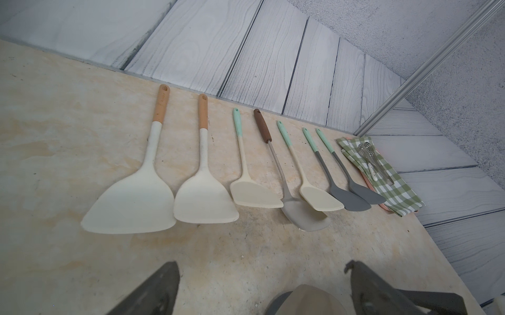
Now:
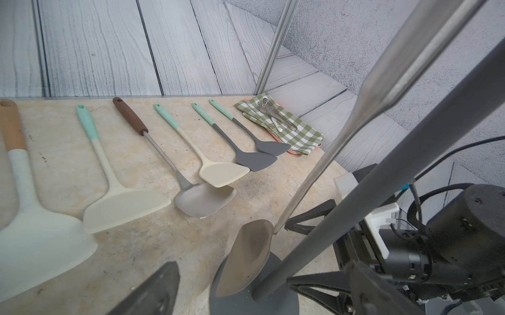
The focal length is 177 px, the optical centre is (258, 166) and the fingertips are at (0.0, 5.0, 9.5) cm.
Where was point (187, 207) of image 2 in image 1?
[290, 215]
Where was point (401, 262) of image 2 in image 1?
out of view
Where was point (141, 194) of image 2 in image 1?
[261, 189]
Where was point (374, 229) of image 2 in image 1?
out of view
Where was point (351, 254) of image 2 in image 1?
out of view
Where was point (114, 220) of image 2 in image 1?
[248, 201]
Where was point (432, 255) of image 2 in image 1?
out of view
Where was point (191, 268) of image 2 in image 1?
[280, 266]
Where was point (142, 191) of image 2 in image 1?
[261, 186]
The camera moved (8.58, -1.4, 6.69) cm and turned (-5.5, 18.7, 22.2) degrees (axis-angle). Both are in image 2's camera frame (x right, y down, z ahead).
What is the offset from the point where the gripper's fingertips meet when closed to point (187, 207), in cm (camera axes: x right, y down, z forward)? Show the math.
In image 1: (290, 215)
Lens distortion: small
Corrected for the turn = (290, 215) rotated by (5.5, -18.7, -22.2) degrees = (245, 192)
Parallax in x = 245 − 187 = 58 px
Pixels from centre = 245 − 258 = -13 px
Depth = (focal length × move right − pixels from centre × move ahead) / parallax = (177 × 8.58 − (-13) × 6.69) / 58 = (1518.66 − (-86.97)) / 58 = 1605.63 / 58 = 27.7 cm
Right of the camera ≈ -11.3 cm
Down from the camera ≈ 6.0 cm
Offset = (right, down, depth) − fingertips = (-11.3, 6.0, 27.7) − (0.0, 5.0, 9.5) = (-11.3, 1.0, 18.2) cm
Is that point where the fingertips would close? no
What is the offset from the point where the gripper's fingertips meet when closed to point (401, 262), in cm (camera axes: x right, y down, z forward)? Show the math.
In image 1: out of view, so can't triangulate
Depth ≈ 19.2 cm
Right of the camera ≈ 15.6 cm
Down from the camera ≈ 9.7 cm
Offset = (right, down, depth) − fingertips = (15.6, 9.7, 19.2) − (0.0, 5.0, 9.5) = (15.6, 4.7, 9.7) cm
Is that point where the fingertips would close? no
